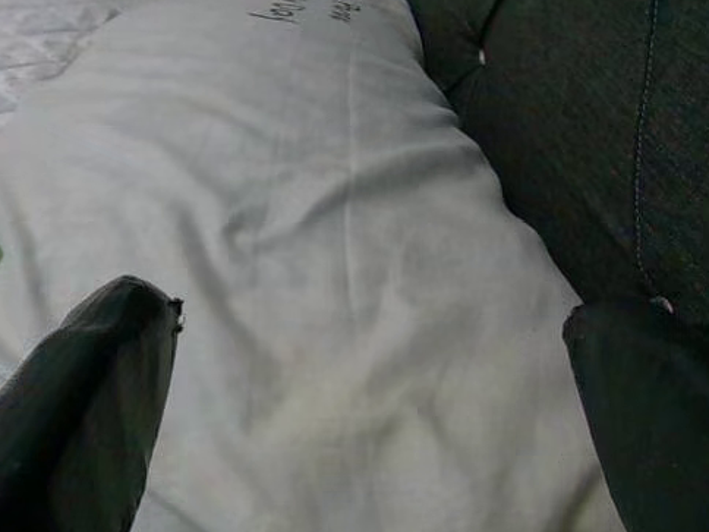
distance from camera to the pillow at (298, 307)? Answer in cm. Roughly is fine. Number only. 21
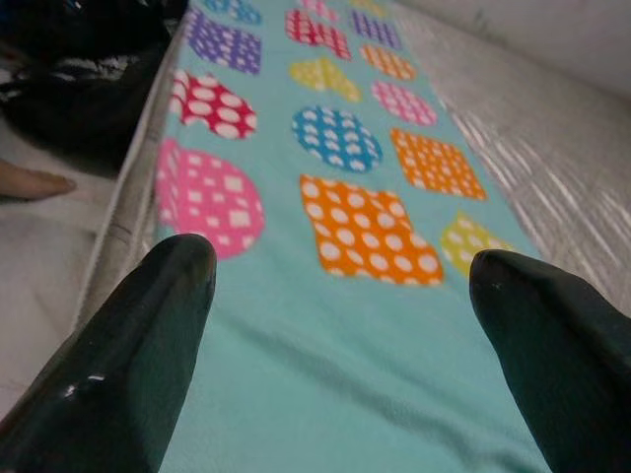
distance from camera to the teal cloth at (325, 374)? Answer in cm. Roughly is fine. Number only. 30
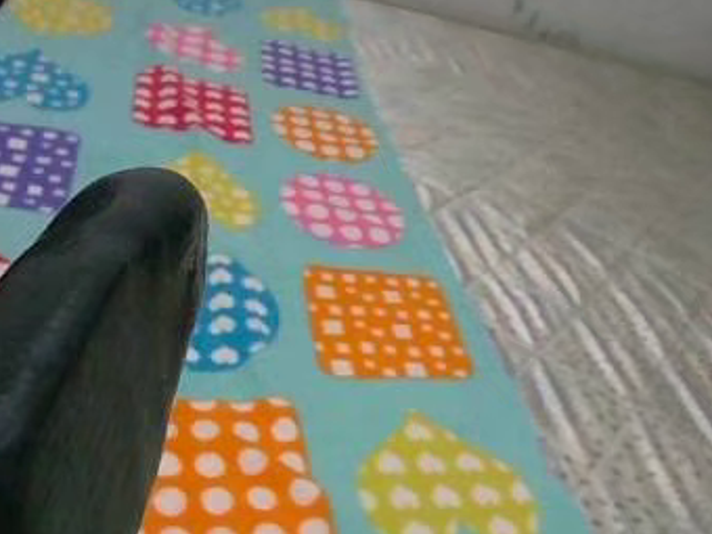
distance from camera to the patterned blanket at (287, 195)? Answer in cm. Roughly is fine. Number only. 88
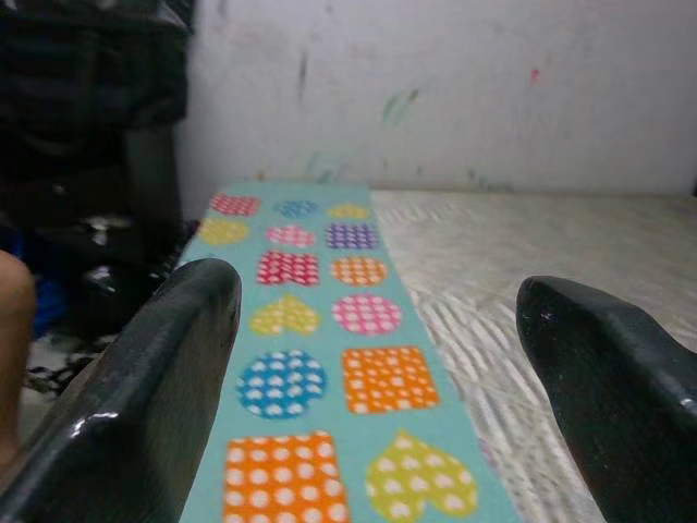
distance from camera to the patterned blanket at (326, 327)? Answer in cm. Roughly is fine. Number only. 80
